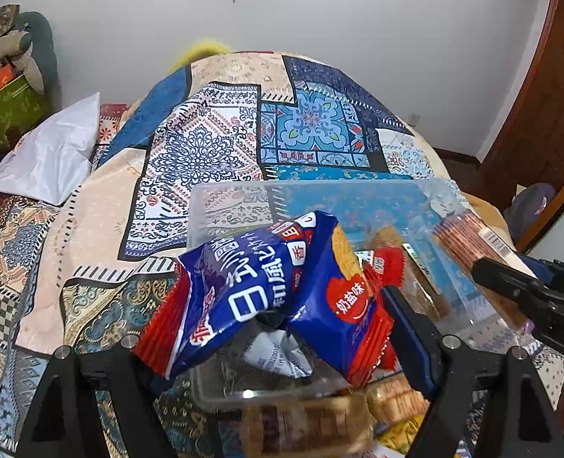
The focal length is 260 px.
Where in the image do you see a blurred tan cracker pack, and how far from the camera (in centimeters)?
(308, 429), 11.3 centimeters

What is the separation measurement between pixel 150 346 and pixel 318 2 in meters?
1.398

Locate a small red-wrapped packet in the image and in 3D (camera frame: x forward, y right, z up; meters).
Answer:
(385, 266), at (0.174, 0.072, -0.027)

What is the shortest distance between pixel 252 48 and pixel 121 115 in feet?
2.575

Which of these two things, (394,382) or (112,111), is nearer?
(394,382)

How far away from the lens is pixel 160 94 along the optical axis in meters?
0.460

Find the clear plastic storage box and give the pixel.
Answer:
(223, 202)

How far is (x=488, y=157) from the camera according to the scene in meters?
1.628

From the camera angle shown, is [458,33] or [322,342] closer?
[322,342]

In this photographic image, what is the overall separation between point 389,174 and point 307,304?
0.413m

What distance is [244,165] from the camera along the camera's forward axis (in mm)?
380

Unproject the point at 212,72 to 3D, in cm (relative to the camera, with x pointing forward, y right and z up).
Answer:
(42.8, -13.7, 29.9)

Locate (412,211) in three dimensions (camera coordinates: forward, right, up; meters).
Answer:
(0.326, 0.176, 0.023)

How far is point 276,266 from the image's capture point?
0.081m

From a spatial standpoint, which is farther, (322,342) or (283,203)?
(283,203)

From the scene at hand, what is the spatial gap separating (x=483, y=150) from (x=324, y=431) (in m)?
2.436

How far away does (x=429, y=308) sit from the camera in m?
0.187

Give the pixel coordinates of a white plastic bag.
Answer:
[48, 155]

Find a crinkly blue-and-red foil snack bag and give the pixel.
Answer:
(274, 288)

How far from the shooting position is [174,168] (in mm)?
350

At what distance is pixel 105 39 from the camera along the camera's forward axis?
83.0 centimetres

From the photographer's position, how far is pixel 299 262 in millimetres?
86
